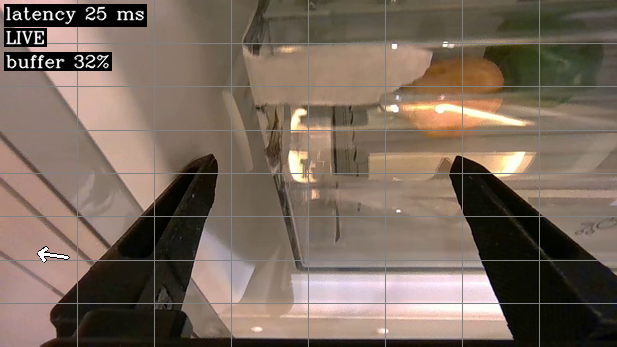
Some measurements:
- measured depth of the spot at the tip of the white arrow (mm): 197
